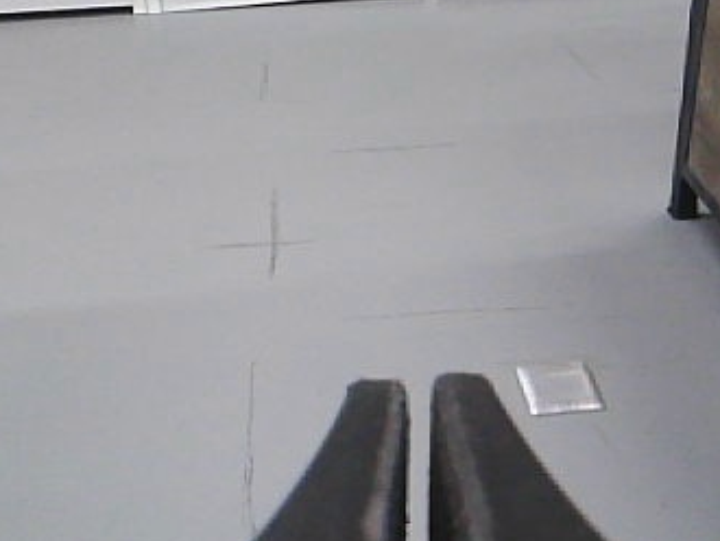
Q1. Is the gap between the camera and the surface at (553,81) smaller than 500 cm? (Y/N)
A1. Y

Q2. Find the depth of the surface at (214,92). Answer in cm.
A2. Its depth is about 285.3 cm.

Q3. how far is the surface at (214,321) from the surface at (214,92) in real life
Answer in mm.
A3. Around 1113 mm.

